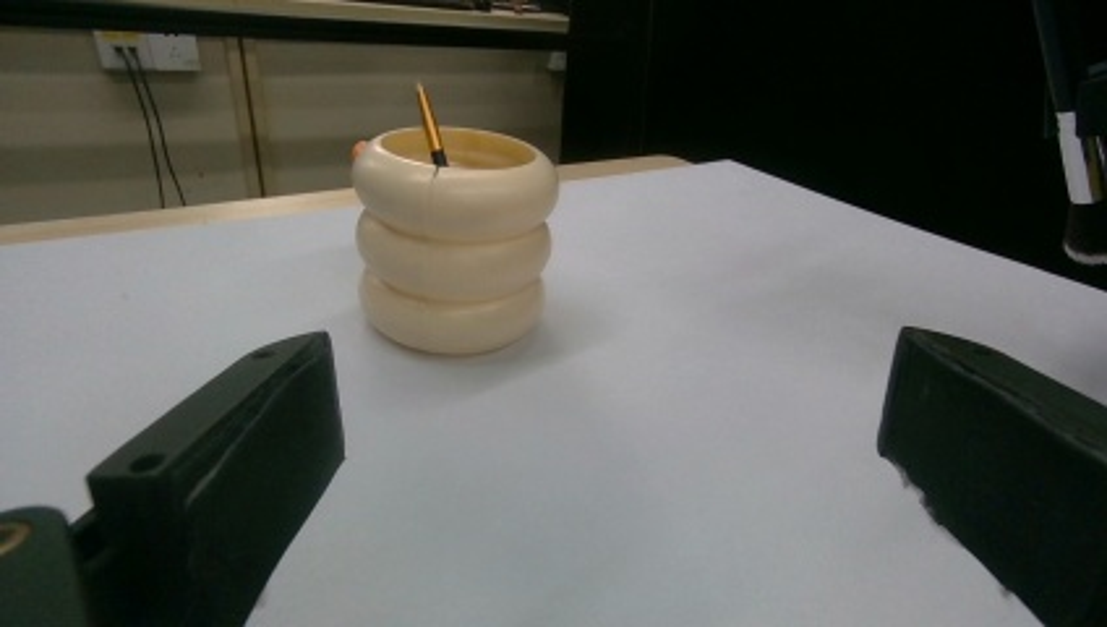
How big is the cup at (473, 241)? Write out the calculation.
Physical span ≈ 9.7 cm
Edges: (356, 241), (549, 241)
Span in the image = 549 − 356 = 193 px
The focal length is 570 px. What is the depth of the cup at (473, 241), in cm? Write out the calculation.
Distance = focal length × physical span ÷ span in the image = 570 × 9.7 ÷ 193 = 28.6 cm
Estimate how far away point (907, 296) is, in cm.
43.3
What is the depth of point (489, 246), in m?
0.270
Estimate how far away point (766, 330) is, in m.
0.363
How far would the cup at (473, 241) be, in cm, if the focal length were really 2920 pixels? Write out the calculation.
Distance = focal length × physical span ÷ span in the image = 2920 × 9.7 ÷ 193 = 146.8 cm
